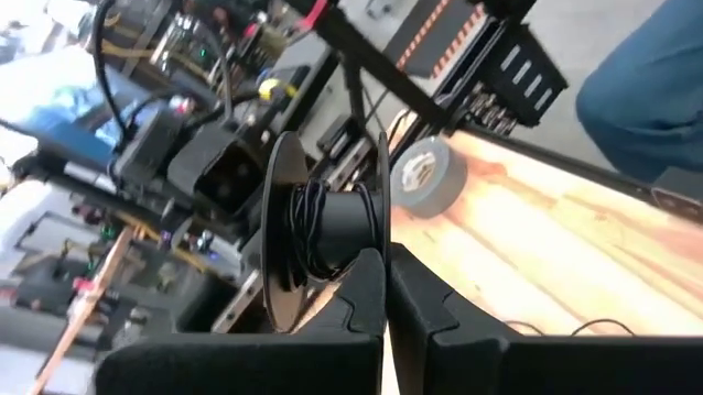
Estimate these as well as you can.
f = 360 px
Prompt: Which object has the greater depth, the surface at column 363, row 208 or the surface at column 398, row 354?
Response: The surface at column 363, row 208.

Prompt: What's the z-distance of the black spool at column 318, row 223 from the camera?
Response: 13 cm.

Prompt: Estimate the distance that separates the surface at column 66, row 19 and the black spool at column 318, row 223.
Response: 478 cm.

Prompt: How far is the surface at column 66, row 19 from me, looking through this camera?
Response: 355 cm.

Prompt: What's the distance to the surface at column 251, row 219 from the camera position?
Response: 25 cm.

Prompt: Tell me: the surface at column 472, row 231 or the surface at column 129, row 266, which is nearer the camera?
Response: The surface at column 472, row 231.

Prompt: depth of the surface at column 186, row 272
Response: 309 cm.

